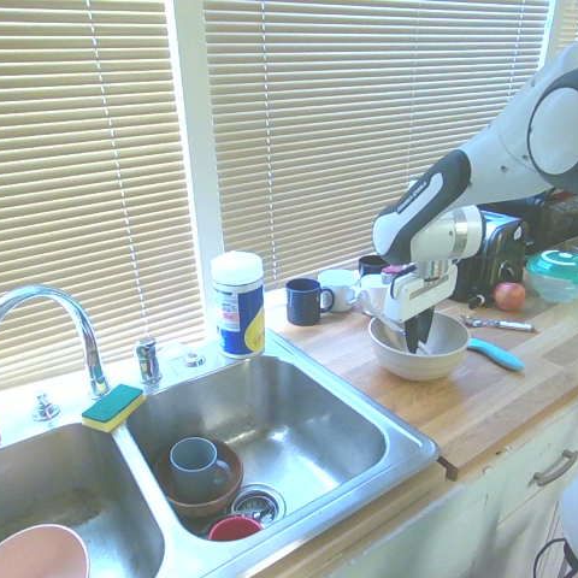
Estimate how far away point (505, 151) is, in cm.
54.3
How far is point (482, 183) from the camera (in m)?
0.580
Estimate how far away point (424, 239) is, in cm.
74.0
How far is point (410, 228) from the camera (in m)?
0.695
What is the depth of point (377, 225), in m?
0.771
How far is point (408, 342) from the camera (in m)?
0.950
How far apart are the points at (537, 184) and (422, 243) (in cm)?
20.7
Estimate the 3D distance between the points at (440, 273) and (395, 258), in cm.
16.7
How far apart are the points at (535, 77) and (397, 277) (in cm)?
41.1
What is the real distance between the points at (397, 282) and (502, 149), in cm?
34.5
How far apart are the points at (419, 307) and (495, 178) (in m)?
0.373
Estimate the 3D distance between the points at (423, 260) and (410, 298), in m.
0.123
